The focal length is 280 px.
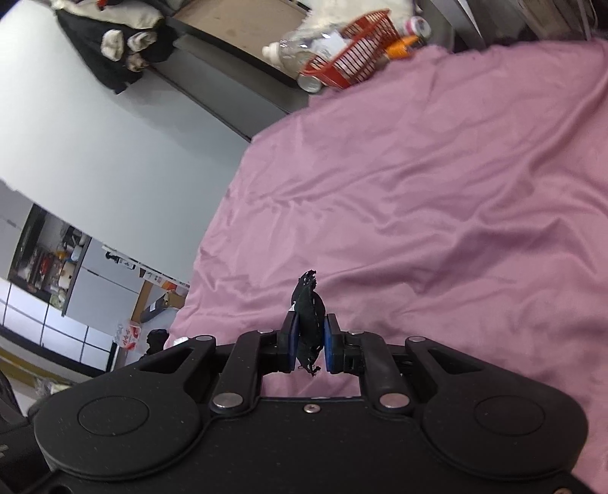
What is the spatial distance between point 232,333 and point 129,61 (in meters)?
1.281

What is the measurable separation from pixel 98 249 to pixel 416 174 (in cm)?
258.6

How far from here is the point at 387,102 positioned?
1.135 ft

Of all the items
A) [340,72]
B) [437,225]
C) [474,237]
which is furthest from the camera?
[340,72]

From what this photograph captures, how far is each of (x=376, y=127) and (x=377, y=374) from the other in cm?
34.1

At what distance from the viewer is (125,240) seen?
1.233m

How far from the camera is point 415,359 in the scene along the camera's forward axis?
0.079m

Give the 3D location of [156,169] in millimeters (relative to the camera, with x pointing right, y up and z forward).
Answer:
(-808, 425, 1278)

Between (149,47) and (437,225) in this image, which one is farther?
(149,47)

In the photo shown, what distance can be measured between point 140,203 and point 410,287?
56.40 inches

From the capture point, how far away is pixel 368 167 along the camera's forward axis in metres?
0.319

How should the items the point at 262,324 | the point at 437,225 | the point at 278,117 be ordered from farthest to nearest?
the point at 278,117 > the point at 262,324 > the point at 437,225

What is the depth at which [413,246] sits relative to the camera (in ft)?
0.719

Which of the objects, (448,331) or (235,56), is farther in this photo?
(235,56)

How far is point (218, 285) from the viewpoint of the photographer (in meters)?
0.453

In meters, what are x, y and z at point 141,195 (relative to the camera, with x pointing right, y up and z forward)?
(-0.871, 0.283, 1.245)

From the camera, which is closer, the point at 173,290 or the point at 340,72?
the point at 340,72

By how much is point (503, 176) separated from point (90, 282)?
2.730m

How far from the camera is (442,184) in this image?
235 millimetres

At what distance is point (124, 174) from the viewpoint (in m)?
1.165

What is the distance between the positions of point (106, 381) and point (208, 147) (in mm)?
1622

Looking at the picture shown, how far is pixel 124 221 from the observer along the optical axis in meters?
1.204

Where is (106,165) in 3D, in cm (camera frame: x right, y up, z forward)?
(-102.1, 42.6, 108.9)
